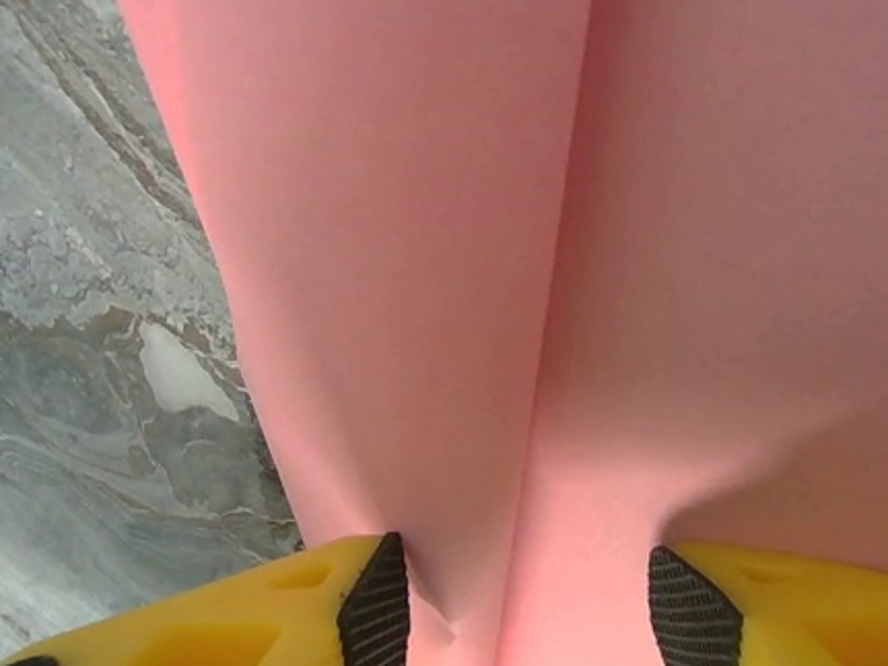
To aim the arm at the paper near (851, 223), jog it 2.4 cm right and 4.7 cm up.
